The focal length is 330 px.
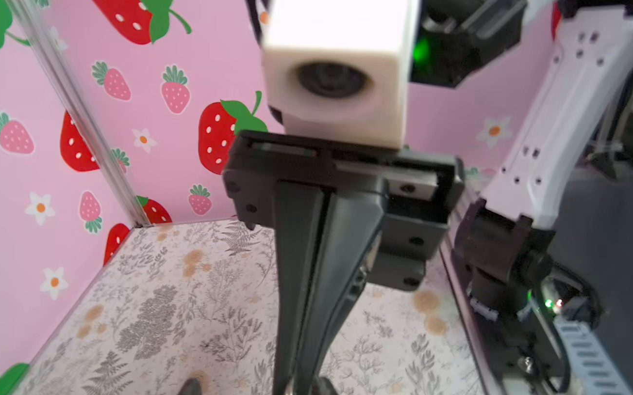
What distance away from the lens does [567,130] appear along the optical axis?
37.1cm

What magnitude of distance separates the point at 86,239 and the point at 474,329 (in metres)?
0.784

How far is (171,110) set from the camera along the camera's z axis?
69.2cm

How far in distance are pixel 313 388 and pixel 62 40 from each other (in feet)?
2.761

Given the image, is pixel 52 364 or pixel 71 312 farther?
pixel 71 312

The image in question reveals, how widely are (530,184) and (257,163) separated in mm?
350

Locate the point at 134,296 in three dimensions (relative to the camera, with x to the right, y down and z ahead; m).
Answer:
(-0.372, 0.189, 0.604)

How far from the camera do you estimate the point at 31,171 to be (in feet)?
1.886

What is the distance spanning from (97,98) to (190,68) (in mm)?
251

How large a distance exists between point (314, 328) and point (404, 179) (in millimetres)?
69

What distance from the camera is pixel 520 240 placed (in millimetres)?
394

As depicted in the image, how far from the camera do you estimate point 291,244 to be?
0.128 m

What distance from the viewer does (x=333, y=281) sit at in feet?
0.399

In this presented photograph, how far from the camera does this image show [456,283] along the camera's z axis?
53.2 cm

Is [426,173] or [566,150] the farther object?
[566,150]

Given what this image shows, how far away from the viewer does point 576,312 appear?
47.6cm

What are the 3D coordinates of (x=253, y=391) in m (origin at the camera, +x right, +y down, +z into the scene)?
(-0.088, 0.249, 0.430)

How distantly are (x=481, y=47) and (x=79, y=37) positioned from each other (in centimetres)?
75.3

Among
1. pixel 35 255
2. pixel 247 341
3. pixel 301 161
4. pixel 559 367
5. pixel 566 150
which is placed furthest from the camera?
pixel 35 255

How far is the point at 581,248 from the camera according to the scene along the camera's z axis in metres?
0.556

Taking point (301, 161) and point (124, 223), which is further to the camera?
point (124, 223)

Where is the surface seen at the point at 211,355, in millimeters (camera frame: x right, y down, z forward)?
(-166, 232, 482)

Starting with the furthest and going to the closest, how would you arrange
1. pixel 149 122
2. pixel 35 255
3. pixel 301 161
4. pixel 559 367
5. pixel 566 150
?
pixel 149 122
pixel 35 255
pixel 559 367
pixel 566 150
pixel 301 161
